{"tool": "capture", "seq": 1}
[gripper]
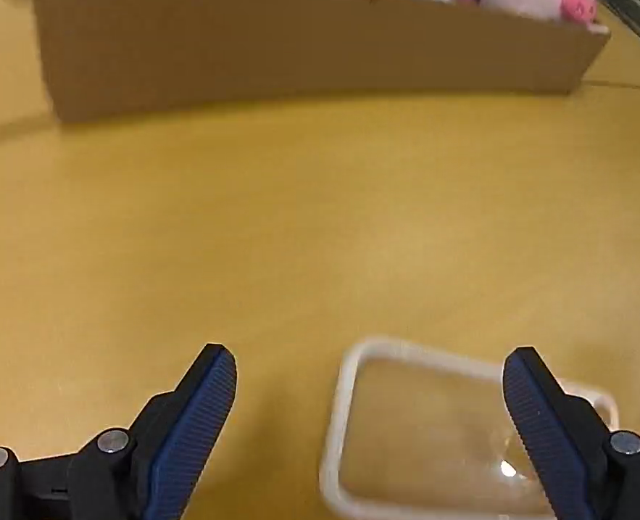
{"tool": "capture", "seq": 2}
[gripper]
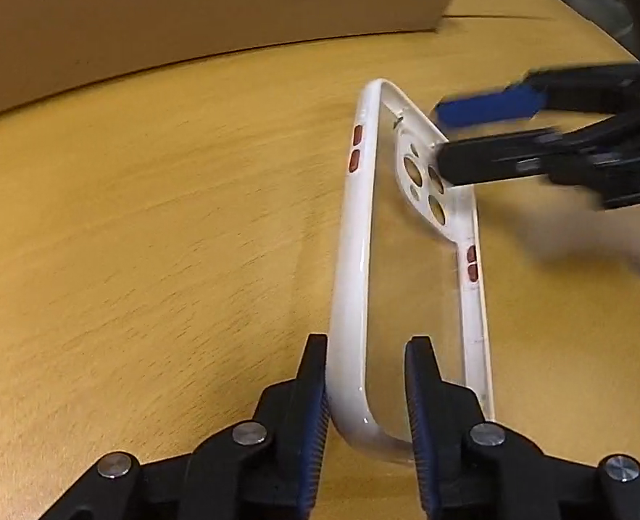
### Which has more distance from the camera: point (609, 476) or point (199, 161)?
Looks like point (199, 161).

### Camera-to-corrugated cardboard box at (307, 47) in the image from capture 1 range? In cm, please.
23.2 cm from the camera.

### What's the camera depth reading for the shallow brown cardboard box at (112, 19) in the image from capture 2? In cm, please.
16.6 cm.

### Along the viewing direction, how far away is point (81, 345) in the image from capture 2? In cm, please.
Roughly 12.8 cm.

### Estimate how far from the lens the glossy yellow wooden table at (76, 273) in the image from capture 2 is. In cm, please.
Its depth is about 14.0 cm.

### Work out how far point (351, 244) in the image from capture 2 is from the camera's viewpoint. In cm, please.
Depth: 13.7 cm.

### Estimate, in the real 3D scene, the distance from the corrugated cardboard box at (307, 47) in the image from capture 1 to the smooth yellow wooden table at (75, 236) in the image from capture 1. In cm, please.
My estimate is 15.9 cm.

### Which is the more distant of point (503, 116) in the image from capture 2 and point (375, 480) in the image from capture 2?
Point (503, 116) in the image from capture 2 is deeper.

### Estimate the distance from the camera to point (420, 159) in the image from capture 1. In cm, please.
Somewhere near 26.8 cm.

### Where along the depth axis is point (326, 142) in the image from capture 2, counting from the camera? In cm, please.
I'd estimate 21.0 cm.

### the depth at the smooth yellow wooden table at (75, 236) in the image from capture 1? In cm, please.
19.0 cm, roughly.

